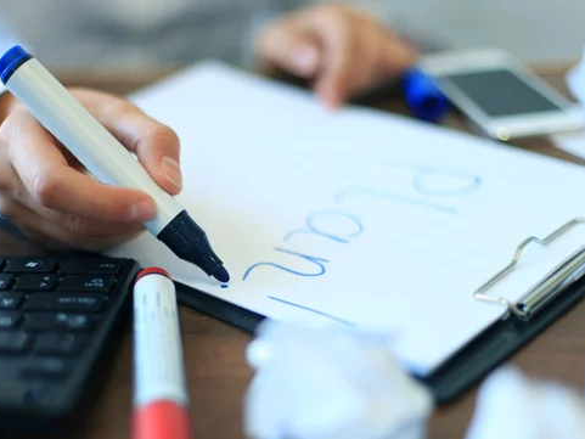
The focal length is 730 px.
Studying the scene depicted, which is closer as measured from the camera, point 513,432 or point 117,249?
point 513,432

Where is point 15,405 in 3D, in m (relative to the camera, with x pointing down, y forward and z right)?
(0.06, 0.25, -0.10)

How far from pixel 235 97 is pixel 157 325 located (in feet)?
0.99

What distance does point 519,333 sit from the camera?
0.31 metres

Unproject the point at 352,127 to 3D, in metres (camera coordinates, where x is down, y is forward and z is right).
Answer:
(-0.06, 0.51, 0.04)

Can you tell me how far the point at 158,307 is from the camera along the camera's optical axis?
30cm

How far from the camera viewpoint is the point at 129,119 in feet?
1.25

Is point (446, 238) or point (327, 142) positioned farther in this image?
point (327, 142)

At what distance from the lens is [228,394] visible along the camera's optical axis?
0.28 metres

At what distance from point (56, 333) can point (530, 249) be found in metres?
0.22

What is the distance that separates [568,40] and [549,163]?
732 mm

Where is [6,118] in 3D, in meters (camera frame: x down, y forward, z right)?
(-0.05, 0.38, -0.15)

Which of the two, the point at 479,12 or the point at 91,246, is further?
the point at 479,12

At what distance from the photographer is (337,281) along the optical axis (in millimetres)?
339

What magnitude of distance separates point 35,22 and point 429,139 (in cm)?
45

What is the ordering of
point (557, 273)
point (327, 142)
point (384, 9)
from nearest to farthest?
point (557, 273) → point (327, 142) → point (384, 9)

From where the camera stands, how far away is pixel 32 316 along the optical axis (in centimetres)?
30

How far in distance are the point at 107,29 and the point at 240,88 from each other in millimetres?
245

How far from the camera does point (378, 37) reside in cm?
60

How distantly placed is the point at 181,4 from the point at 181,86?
230 mm

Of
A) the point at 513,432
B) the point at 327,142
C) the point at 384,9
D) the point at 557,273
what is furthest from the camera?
the point at 384,9

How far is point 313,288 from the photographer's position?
0.33 meters

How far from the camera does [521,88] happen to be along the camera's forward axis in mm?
552
